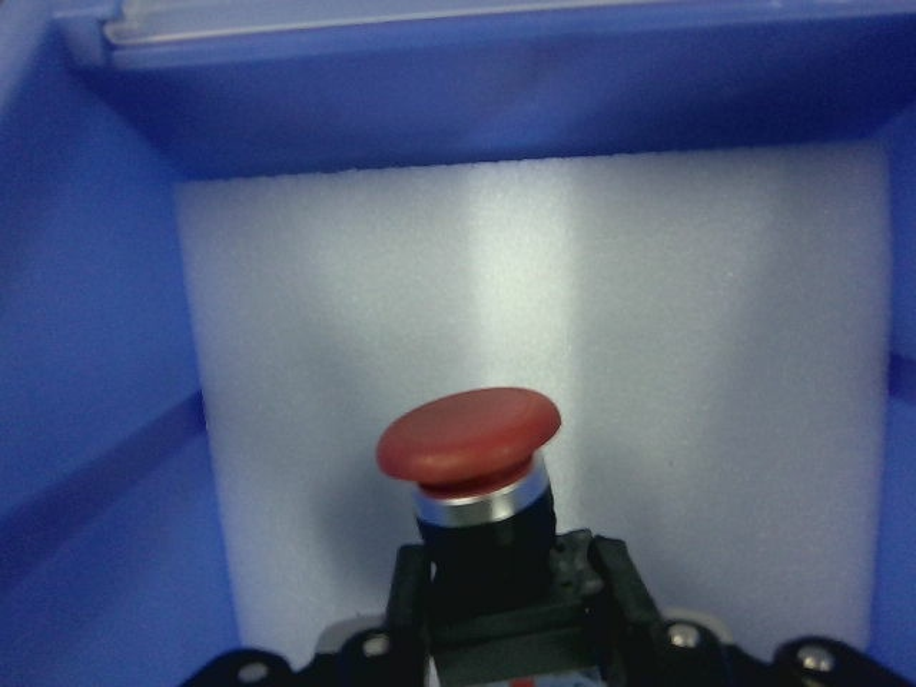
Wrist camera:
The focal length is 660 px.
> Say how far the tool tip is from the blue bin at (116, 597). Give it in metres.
approximately 0.087 m
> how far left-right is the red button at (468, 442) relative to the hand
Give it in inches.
left by 0.4 in
